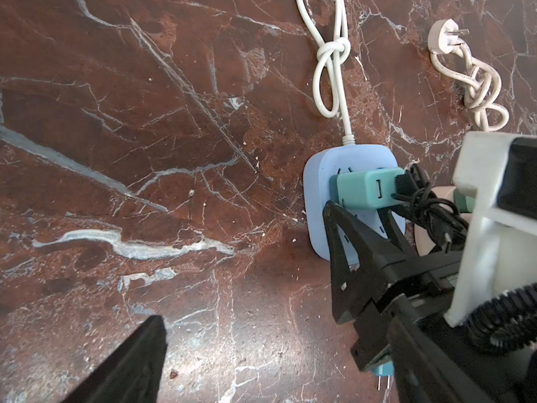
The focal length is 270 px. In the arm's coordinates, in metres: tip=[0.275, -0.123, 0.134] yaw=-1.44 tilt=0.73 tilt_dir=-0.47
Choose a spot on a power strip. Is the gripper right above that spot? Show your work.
Power strip: pixel (354, 157)
Spot straight below the gripper: (202, 269)
Error right in the picture ≈ 0.123 m
Error up in the picture ≈ 0.086 m
Picture right, in the arm's axes = (cos(yaw), sin(yaw)) = (cos(-1.44), sin(-1.44)) = (0.130, -0.991)
Picture up, in the arm's axes = (-sin(yaw), cos(yaw)) = (0.991, 0.130)
Move = error right × picture right + error up × picture up = 0.123 × (0.130, -0.991) + 0.086 × (0.991, 0.130) = (0.101, -0.111) m
Target = tip + move = (0.275, -0.123) + (0.101, -0.111) = (0.376, -0.234) m
Distance to move = √(0.101² + (-0.111)²) = 0.150 m
Lined up (within 0.02 m)? 0.150 ≥ 0.02, so no
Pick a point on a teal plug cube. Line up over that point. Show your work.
Teal plug cube: pixel (367, 187)
Spot straight below the gripper: (202, 269)
Error right in the picture ≈ 0.095 m
Error up in the picture ≈ 0.056 m
Picture right, in the arm's axes = (cos(yaw), sin(yaw)) = (cos(-1.44), sin(-1.44)) = (0.130, -0.991)
Picture up, in the arm's axes = (-sin(yaw), cos(yaw)) = (0.991, 0.130)
Move = error right × picture right + error up × picture up = 0.095 × (0.130, -0.991) + 0.056 × (0.991, 0.130) = (0.068, -0.087) m
Target = tip + move = (0.275, -0.123) + (0.068, -0.087) = (0.343, -0.210) m
Distance to move = √(0.068² + (-0.087)²) = 0.110 m
Lined up already (within 0.02 m)? 0.110 ≥ 0.02, so no
